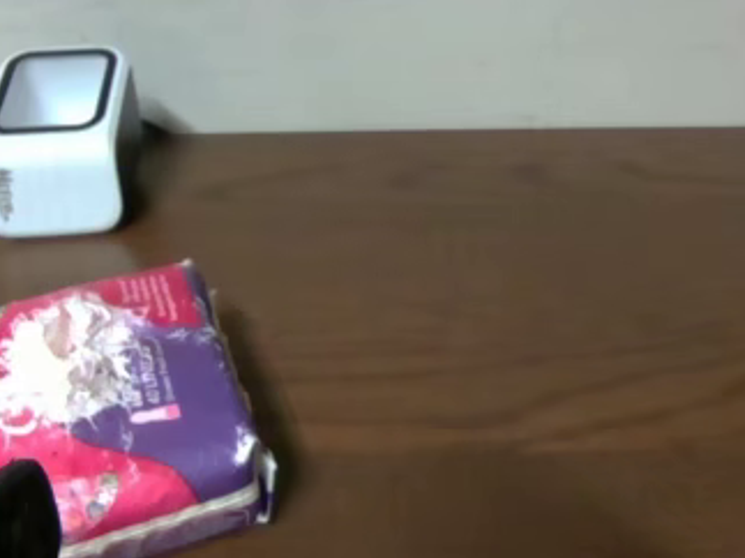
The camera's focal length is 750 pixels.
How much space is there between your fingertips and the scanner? About 42.9 cm straight-line.
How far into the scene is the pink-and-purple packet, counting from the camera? About 25.1 cm.
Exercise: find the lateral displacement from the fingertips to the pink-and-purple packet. Around 11.8 cm left.
